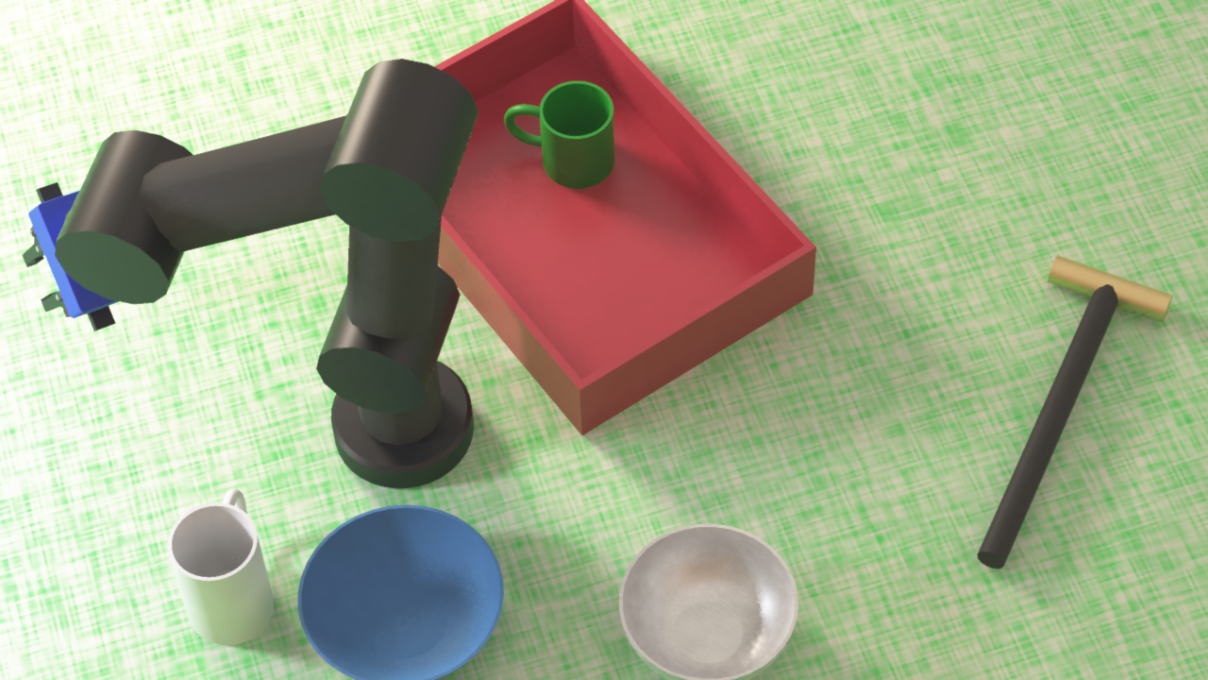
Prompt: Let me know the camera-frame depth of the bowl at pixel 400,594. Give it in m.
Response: about 2.34 m

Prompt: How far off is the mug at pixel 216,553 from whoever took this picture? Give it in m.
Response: about 2.33 m

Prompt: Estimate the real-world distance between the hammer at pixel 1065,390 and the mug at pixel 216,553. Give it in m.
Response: about 0.76 m

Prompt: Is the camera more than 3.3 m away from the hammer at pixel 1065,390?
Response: no

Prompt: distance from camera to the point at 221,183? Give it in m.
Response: about 2.11 m

